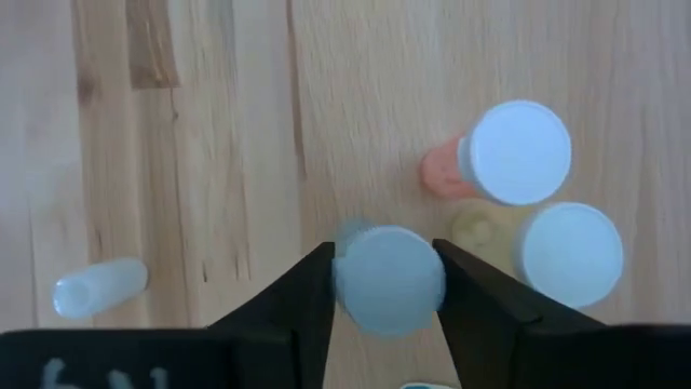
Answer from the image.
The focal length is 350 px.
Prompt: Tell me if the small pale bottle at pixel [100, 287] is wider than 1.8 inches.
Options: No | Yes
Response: No

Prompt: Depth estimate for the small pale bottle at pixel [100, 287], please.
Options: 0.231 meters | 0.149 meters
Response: 0.231 meters

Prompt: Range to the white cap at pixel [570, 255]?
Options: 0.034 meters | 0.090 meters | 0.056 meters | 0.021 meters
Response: 0.090 meters

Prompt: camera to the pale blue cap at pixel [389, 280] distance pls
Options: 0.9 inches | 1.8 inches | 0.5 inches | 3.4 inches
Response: 3.4 inches

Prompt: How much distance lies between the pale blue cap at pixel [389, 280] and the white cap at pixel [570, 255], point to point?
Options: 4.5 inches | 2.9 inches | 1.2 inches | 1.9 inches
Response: 1.9 inches

